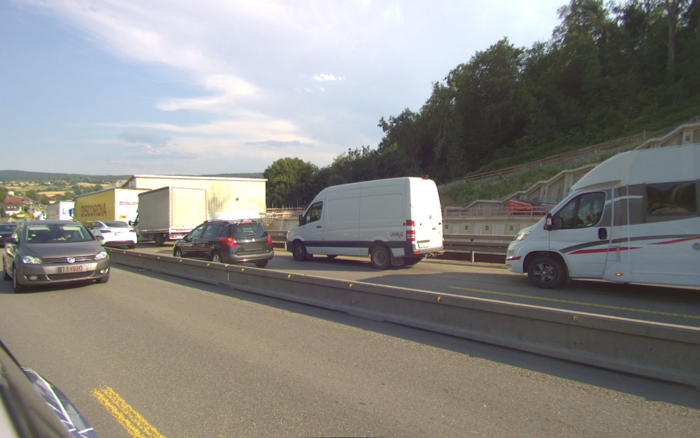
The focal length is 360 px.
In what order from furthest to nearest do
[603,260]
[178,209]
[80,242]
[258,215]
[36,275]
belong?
1. [258,215]
2. [178,209]
3. [80,242]
4. [36,275]
5. [603,260]

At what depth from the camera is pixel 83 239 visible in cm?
962

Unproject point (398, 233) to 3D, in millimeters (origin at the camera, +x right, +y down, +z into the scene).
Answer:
(1526, 441, 10320)

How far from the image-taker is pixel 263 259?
1040cm

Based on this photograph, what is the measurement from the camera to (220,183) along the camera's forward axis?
69.4 metres

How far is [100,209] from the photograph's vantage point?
1167 inches

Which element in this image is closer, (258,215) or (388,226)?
(388,226)

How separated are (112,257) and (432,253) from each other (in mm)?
11747

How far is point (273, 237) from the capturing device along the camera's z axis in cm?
1086

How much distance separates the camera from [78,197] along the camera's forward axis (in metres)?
35.0

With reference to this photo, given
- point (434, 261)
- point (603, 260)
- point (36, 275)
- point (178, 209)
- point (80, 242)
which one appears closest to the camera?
point (603, 260)

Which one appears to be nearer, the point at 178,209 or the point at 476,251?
the point at 476,251

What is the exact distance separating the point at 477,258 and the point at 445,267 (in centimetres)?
228

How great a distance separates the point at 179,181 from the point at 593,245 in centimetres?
6655

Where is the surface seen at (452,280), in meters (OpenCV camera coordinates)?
(2.64, 1.49, 8.91)

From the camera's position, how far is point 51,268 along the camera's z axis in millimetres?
8385

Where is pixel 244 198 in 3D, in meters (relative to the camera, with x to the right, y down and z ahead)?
(-20.20, -3.71, 73.40)

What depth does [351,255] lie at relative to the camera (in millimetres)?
11506

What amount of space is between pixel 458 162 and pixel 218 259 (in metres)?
73.6

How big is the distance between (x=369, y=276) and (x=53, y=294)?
7.11 metres

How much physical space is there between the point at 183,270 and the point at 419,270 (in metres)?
6.52

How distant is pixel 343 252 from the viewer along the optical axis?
11.7m

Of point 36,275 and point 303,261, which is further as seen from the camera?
point 303,261
